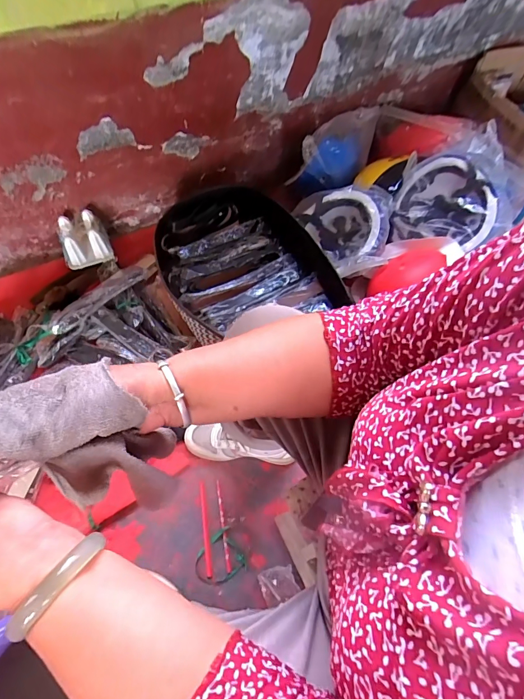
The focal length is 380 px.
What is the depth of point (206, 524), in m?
0.755
